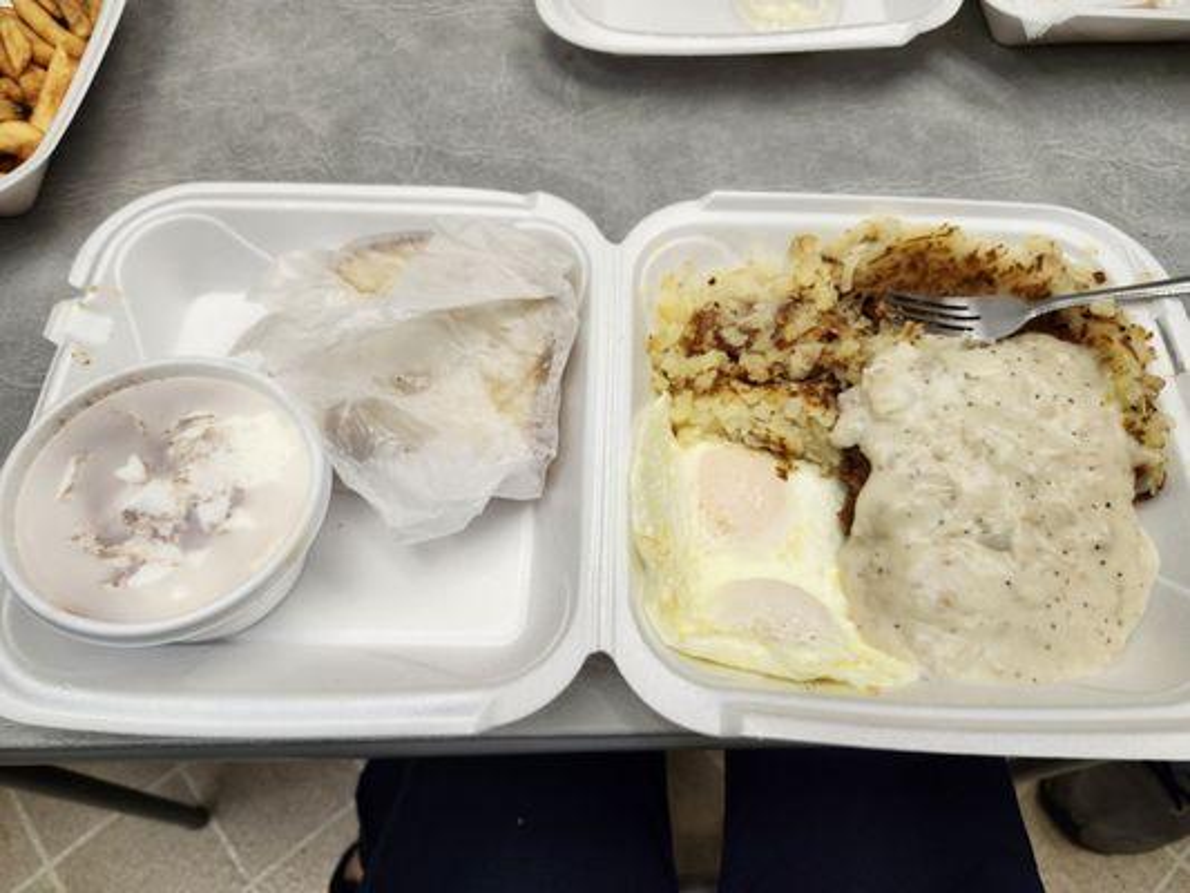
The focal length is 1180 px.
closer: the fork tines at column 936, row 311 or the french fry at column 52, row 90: The fork tines.
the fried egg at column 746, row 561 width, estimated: 8.1 centimetres.
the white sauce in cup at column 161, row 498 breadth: 10.4 centimetres.
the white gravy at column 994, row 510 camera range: 39.5 centimetres.
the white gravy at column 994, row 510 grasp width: 11.8 centimetres.
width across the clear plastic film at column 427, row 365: 11.2 centimetres.
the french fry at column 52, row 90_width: 1.0 centimetres.
